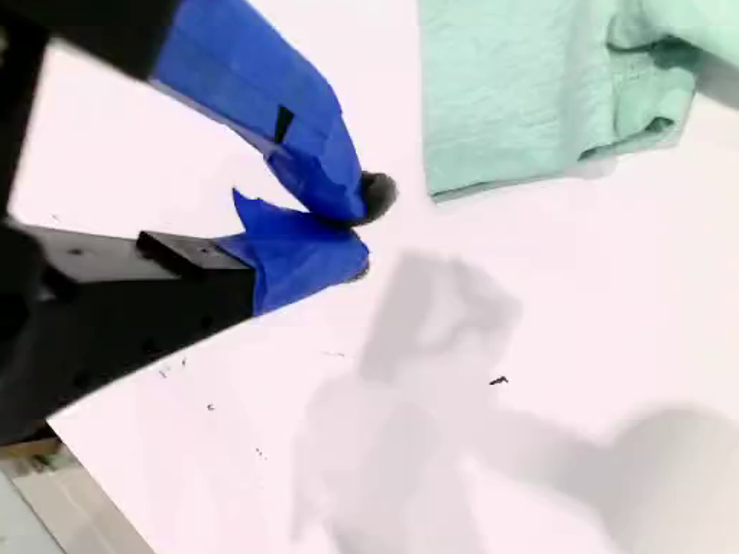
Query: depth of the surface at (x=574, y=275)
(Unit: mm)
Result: 129 mm
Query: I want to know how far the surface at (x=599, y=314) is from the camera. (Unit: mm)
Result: 125 mm
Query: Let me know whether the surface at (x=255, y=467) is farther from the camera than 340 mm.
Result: no
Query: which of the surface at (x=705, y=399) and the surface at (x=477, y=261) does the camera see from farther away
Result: the surface at (x=477, y=261)
